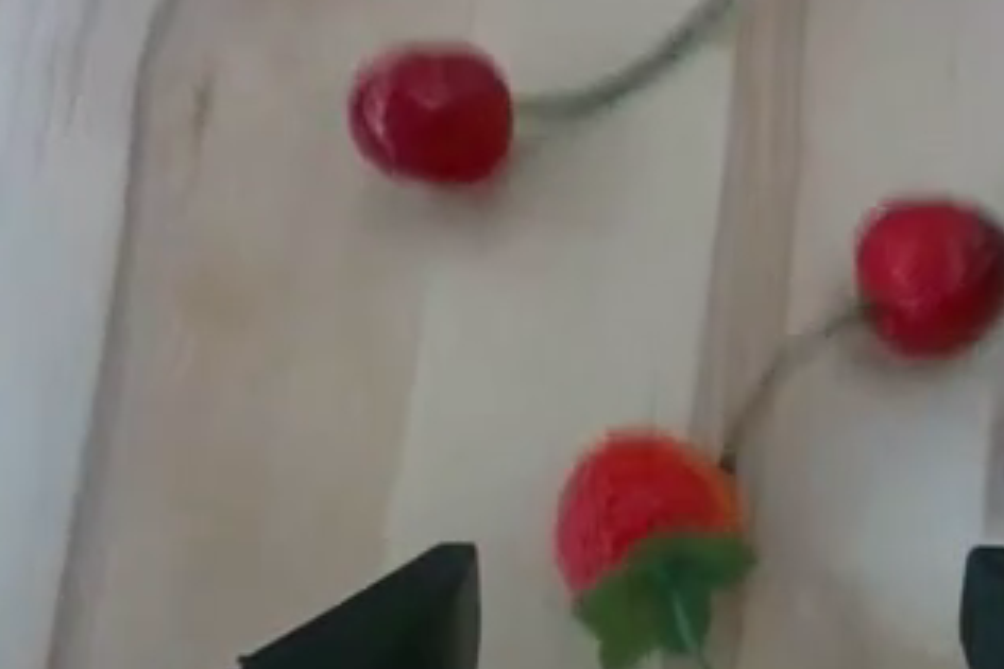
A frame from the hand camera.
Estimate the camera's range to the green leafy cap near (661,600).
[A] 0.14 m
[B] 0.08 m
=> A
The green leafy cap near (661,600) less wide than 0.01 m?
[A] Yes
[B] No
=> B
